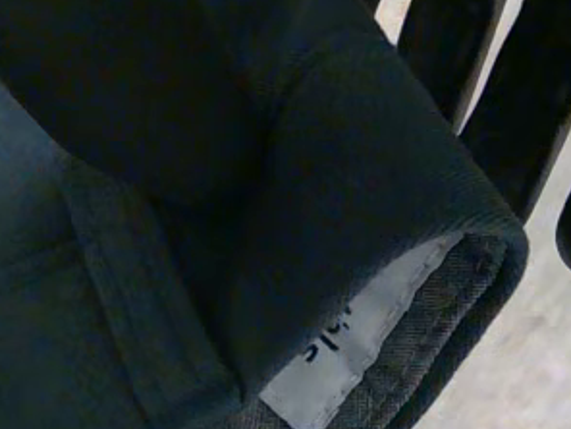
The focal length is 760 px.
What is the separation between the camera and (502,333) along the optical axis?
0.640 m

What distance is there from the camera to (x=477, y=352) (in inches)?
25.73

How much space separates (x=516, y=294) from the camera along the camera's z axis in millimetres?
633

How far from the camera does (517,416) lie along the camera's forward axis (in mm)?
632

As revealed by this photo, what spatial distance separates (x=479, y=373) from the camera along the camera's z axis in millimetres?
652
